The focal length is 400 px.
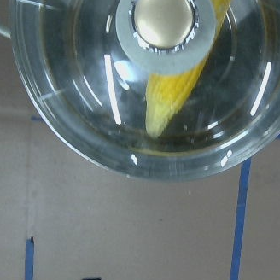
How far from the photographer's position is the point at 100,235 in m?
0.478

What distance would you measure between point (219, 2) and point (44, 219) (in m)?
0.313

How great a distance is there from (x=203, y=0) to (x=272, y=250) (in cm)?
31.6

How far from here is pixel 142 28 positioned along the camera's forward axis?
0.825ft

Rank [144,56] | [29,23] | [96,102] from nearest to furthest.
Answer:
[144,56], [29,23], [96,102]

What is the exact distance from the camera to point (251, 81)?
37.7 centimetres

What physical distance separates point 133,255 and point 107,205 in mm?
68

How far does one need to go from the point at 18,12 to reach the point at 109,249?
283 millimetres

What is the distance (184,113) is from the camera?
40.9 centimetres

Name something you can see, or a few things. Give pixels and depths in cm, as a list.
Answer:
- lid (258, 65): 37.6 cm
- corn (171, 90): 35.9 cm

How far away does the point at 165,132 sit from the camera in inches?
15.33

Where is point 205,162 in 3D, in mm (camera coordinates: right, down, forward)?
(54, 19, 325)

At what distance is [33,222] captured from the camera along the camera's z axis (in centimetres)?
48.5

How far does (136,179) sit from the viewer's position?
0.465 meters

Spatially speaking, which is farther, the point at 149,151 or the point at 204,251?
the point at 204,251

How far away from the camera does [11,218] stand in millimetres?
488

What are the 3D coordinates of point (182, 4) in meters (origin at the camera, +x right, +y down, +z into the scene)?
(0.026, -0.085, 0.246)

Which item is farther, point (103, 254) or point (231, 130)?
point (103, 254)
